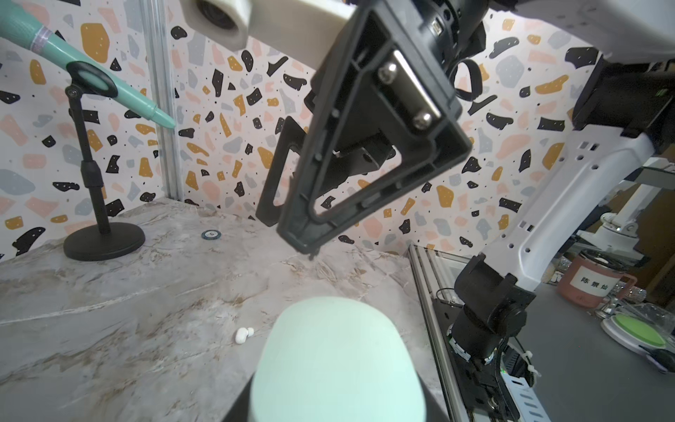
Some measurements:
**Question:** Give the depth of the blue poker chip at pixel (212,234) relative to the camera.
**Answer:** 555 mm.

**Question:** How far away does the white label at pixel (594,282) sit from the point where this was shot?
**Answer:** 540 mm.

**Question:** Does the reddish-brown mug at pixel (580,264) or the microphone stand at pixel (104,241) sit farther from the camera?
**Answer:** The reddish-brown mug.

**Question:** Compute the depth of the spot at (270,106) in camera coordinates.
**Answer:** 615 mm.

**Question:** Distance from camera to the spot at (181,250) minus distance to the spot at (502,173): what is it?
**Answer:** -103 mm.

